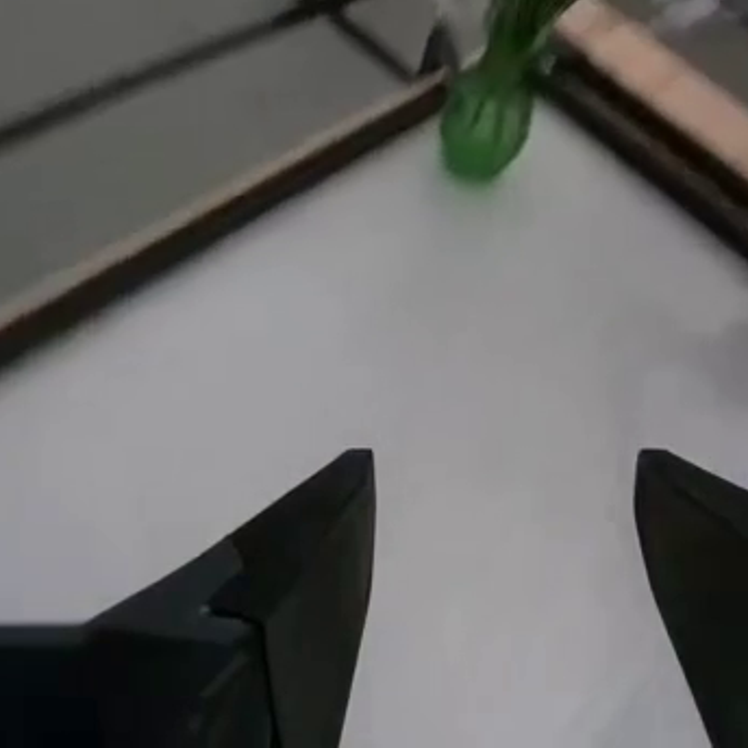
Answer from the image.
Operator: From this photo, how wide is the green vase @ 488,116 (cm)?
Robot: 7 centimeters
